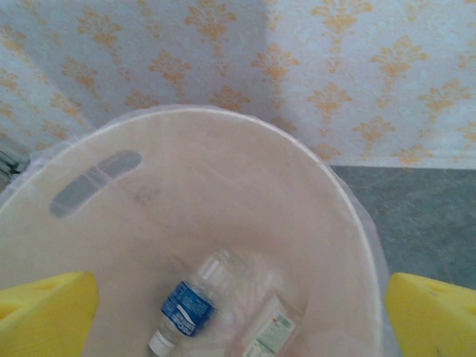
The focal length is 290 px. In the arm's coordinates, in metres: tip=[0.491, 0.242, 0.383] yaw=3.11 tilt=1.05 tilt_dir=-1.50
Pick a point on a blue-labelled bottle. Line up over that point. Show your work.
Blue-labelled bottle: pixel (186, 306)
Spot straight below the gripper: (286, 344)
Error right in the picture ≈ -0.124 m
Error up in the picture ≈ 0.044 m
Picture right, in the arm's axes = (cos(yaw), sin(yaw)) = (cos(3.11), sin(3.11)) = (-1.000, 0.032)
Picture up, in the arm's axes = (-sin(yaw), cos(yaw)) = (-0.032, -1.000)
Move = error right × picture right + error up × picture up = -0.124 × (-1.000, 0.032) + 0.044 × (-0.032, -1.000) = (0.123, -0.048) m
Target = tip + move = (0.491, 0.242) + (0.123, -0.048) = (0.614, 0.194) m
Distance to move = √(0.123² + (-0.048)²) = 0.132 m
Lined up before the move (within 0.02 m)? 0.132 ≥ 0.02, so no
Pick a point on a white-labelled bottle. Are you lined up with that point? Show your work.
White-labelled bottle: pixel (269, 336)
Spot straight below the gripper: (286, 344)
Error right in the picture ≈ -0.018 m
Error up in the picture ≈ 0.008 m
Picture right, in the arm's axes = (cos(yaw), sin(yaw)) = (cos(3.11), sin(3.11)) = (-1.000, 0.032)
Picture up, in the arm's axes = (-sin(yaw), cos(yaw)) = (-0.032, -1.000)
Move = error right × picture right + error up × picture up = -0.018 × (-1.000, 0.032) + 0.008 × (-0.032, -1.000) = (0.018, -0.009) m
Target = tip + move = (0.491, 0.242) + (0.018, -0.009) = (0.509, 0.233) m
Distance to move = √(0.018² + (-0.009)²) = 0.02012 m
Lined up (within 0.02 m)? 0.02012 ≥ 0.02, so no
